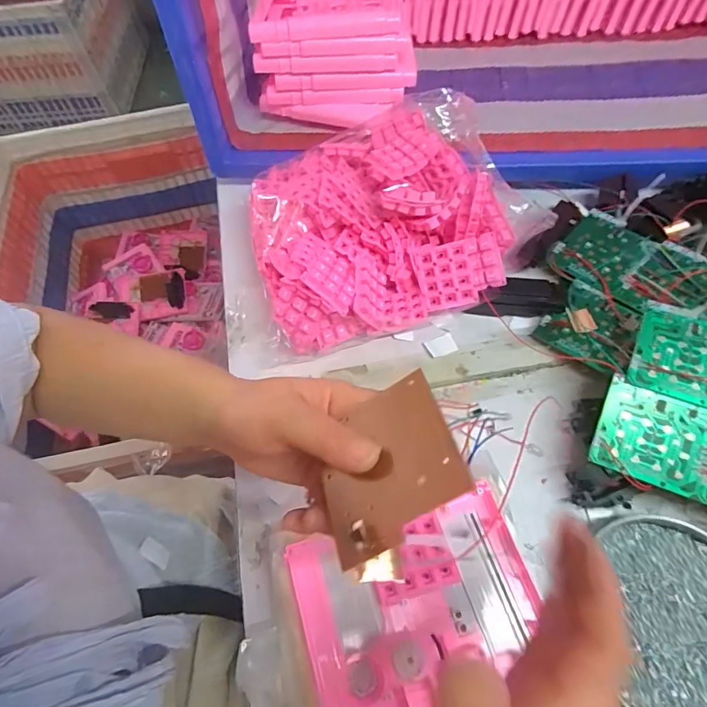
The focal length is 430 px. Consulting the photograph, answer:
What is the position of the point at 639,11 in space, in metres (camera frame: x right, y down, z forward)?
(0.386, -0.467, 0.596)

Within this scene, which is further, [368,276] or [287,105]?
[287,105]

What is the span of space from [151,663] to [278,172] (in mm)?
436

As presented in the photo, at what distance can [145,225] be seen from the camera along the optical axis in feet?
4.211

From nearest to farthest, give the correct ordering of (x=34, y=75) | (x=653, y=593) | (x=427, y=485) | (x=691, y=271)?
1. (x=427, y=485)
2. (x=653, y=593)
3. (x=691, y=271)
4. (x=34, y=75)

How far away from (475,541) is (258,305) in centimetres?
29.3

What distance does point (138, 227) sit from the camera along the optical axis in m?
1.283

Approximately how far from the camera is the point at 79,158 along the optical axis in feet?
3.417

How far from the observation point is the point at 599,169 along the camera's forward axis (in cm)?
49.2

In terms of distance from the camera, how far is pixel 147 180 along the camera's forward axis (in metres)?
1.145

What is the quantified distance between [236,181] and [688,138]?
0.522 meters

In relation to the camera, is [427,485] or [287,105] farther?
[287,105]

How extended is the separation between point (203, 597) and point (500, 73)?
0.706m

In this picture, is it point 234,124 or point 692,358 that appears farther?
point 234,124

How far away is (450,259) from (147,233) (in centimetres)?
118.8

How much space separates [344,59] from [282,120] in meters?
0.108

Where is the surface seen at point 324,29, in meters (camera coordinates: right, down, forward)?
(-0.032, -0.345, 0.446)

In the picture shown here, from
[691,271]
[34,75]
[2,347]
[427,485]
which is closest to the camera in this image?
[427,485]

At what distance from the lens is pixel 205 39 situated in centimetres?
42.2

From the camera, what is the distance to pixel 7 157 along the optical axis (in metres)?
0.986

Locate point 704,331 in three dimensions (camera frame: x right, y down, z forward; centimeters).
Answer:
(27.5, -1.9, 35.8)

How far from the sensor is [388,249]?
420 millimetres

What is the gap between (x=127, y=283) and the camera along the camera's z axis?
1.082 metres
